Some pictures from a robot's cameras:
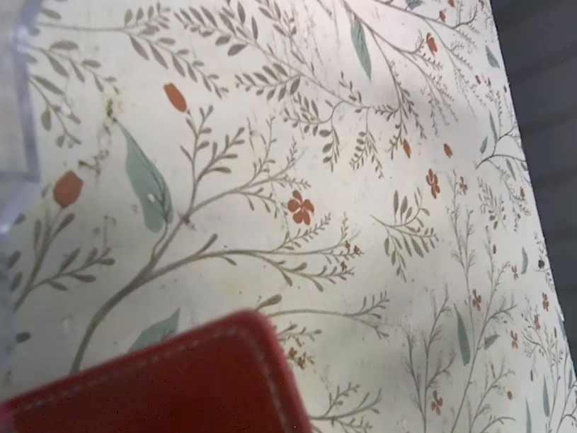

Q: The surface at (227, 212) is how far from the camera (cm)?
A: 17.4
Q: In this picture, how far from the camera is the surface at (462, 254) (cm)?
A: 30.5
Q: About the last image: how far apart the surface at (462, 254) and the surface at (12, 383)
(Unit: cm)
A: 26.1
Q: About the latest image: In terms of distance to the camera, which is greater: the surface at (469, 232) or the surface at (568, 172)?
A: surface at (568, 172)
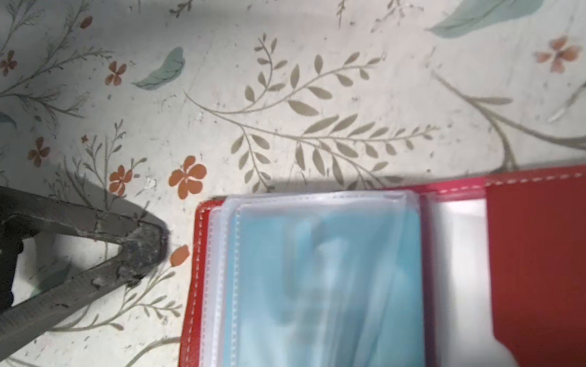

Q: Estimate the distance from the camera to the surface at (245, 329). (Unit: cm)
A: 10.3
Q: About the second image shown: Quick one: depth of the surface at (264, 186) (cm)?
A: 13.5
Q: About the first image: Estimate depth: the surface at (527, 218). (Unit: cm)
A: 41.8
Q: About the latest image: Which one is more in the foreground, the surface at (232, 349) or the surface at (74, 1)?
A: surface at (232, 349)
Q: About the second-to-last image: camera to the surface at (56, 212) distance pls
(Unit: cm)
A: 13.3
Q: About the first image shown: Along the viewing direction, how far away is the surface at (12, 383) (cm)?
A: 11.6
